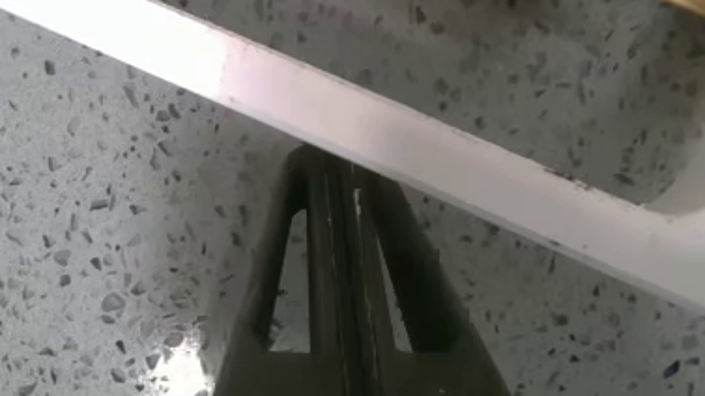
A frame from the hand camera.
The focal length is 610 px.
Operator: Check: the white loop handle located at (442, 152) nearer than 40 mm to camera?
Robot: Nope.
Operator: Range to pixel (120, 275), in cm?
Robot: About 14 cm from the camera.
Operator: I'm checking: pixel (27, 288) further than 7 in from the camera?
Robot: Nope.
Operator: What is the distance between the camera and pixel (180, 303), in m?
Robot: Around 0.14 m.
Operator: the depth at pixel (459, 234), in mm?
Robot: It's roughly 137 mm from the lens.
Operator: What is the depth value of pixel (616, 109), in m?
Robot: 0.14 m or so.
